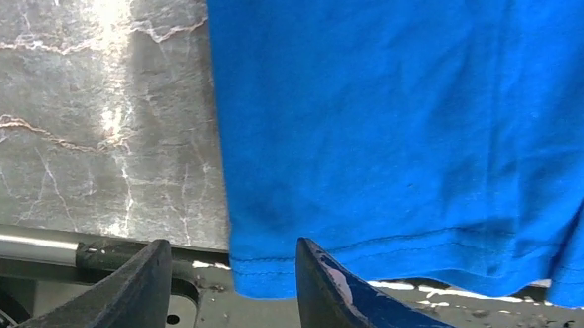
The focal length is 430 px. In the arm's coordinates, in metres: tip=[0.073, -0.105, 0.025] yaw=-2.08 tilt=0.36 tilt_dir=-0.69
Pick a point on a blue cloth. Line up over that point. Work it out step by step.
Blue cloth: pixel (433, 81)
Spot straight below the gripper: (228, 224)
Error right in the image: about 0.069 m
Error up in the image: about 0.053 m
Image right, in the arm's axes = (cos(yaw), sin(yaw)) = (cos(-2.08), sin(-2.08)) = (-0.487, -0.873)
Image up, in the arm's axes = (-sin(yaw), cos(yaw)) = (0.873, -0.487)
Move = error right * image right + error up * image up = 0.069 * (-0.487, -0.873) + 0.053 * (0.873, -0.487) = (0.013, -0.086) m
New position = tip + move = (0.073, -0.105) + (0.013, -0.086) = (0.086, -0.191) m
Distance to move = sqrt(0.013^2 + (-0.086)^2) = 0.087 m
Lined up before moving (within 0.02 m)? 0.087 >= 0.02, so no
